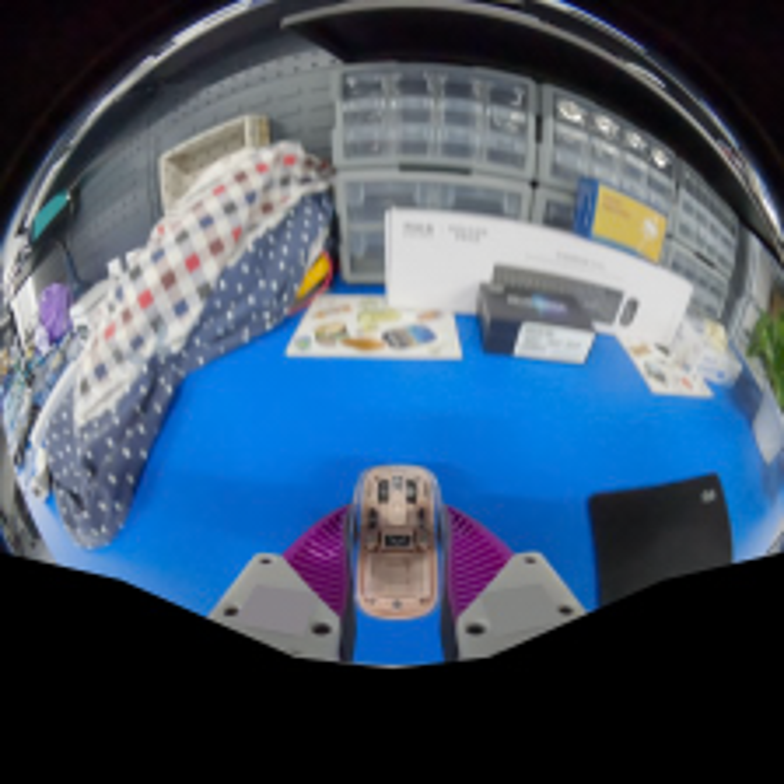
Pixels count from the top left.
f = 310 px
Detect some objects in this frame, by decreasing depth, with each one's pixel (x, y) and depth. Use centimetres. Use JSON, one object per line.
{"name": "illustrated paper card", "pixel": [334, 323], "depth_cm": 40.9}
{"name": "clear plastic drawer cabinet", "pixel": [362, 197], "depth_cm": 37.9}
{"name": "white keyboard box", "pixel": [432, 257], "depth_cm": 37.2}
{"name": "checkered cloth", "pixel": [155, 306], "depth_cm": 26.6}

